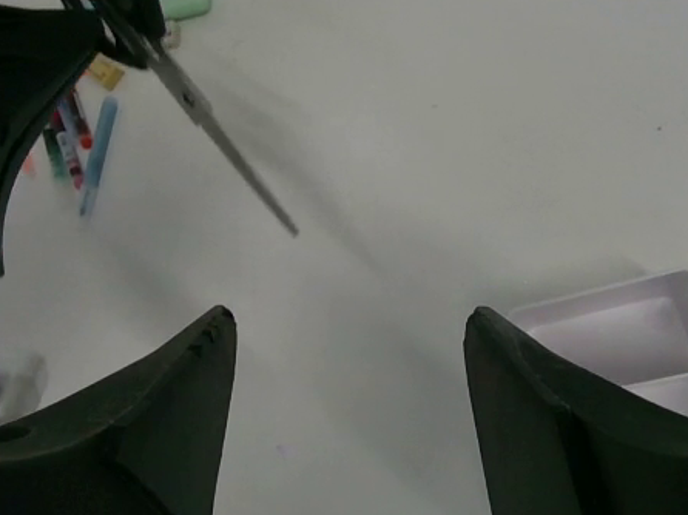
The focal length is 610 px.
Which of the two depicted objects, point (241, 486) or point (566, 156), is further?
point (241, 486)

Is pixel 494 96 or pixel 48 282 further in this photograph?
pixel 48 282

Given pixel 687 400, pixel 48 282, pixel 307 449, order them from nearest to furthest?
pixel 687 400 → pixel 307 449 → pixel 48 282

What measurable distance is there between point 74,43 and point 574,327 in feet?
0.970

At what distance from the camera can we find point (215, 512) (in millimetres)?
410

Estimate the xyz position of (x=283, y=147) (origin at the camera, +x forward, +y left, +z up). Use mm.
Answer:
(453, 46, 83)

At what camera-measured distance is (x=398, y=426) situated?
1.244ft

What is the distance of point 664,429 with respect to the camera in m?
0.074

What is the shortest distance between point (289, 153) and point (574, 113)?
0.201m

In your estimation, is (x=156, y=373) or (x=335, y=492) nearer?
(x=156, y=373)

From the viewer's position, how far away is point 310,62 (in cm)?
46.1

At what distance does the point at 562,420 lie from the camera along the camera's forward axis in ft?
0.267

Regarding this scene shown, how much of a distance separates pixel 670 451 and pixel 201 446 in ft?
0.276

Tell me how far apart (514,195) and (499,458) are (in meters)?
0.290

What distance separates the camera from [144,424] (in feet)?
0.285

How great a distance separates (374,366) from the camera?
15.46 inches

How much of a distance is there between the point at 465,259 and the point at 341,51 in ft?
0.618

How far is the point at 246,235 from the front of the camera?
447 mm

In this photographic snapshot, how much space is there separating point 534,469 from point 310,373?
1.049 feet

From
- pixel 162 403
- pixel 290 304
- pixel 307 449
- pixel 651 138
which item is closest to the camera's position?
pixel 162 403

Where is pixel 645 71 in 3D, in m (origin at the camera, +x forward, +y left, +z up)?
(0.371, -0.190, 0.117)

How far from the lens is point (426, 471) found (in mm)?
368

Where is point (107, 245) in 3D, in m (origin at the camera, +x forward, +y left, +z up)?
(0.491, 0.190, 0.010)
